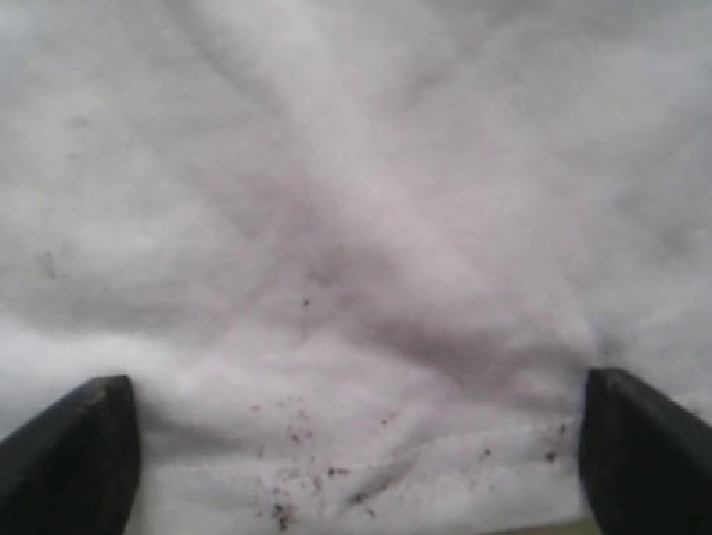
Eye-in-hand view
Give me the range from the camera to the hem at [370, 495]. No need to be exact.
~123mm
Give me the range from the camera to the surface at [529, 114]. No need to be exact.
~115mm
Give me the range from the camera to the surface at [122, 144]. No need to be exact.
~113mm
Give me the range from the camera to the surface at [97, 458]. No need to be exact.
~103mm
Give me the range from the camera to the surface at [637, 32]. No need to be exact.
~113mm
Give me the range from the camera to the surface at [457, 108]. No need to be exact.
~114mm
